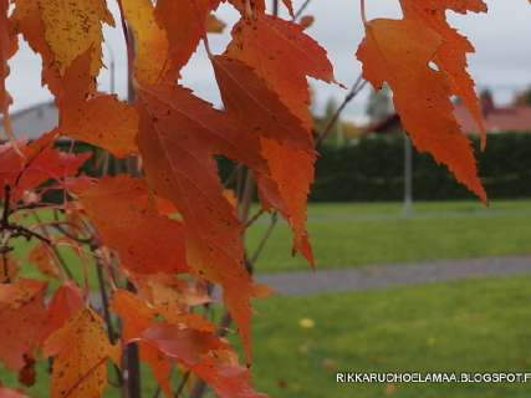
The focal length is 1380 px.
| the orange autumn leaf at pixel (198,185) depth (from camera) | 15.9in |
| camera range to the yellow leaf at pixel (137,8) | 18.4in |
| the yellow leaf at pixel (137,8) to the orange autumn leaf at pixel (198,185) straight line | 3.5in |
| pixel (289,32) depth | 17.0in |
| pixel (184,183) depth value | 15.9in |
| depth of pixel (412,108) | 16.5in |
| distance camera to pixel (36,3) | 16.8in |
